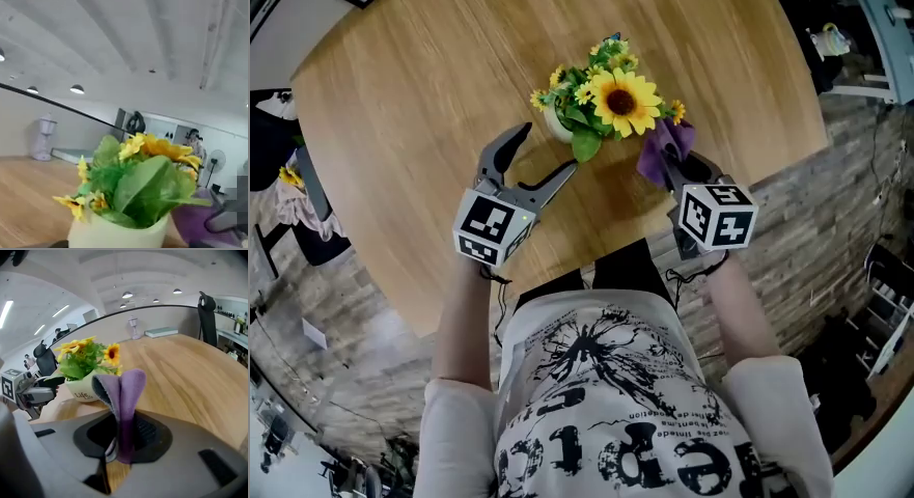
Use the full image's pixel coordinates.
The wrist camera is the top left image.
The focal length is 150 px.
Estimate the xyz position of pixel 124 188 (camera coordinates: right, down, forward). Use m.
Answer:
(0.000, 0.060, 0.134)

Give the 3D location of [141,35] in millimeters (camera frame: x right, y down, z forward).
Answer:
(412, -2317, 3885)

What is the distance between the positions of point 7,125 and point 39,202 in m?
0.384

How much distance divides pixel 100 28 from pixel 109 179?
14.620ft

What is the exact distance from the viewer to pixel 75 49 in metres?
4.800

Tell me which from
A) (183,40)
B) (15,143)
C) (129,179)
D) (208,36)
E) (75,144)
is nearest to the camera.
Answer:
(129,179)

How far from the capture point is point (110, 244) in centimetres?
10.1

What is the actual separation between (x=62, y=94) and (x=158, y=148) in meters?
6.900

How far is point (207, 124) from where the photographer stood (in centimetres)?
496.1

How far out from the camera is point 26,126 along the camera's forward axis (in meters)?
0.557

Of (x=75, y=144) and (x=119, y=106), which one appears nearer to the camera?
(x=75, y=144)

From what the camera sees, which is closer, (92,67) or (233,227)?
(233,227)

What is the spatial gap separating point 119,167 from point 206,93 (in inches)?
228.52

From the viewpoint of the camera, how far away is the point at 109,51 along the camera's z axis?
4.899 m

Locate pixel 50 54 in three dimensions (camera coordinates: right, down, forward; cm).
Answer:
(-253.6, -254.0, 516.4)

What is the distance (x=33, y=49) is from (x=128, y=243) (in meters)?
6.194

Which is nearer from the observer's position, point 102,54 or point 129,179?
point 129,179

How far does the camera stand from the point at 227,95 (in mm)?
4758

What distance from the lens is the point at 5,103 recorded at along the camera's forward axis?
468mm

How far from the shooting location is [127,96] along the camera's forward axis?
19.927ft

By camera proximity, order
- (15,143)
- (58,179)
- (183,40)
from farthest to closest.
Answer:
(183,40)
(15,143)
(58,179)

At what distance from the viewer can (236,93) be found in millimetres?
4465

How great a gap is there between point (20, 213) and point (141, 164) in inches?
8.37
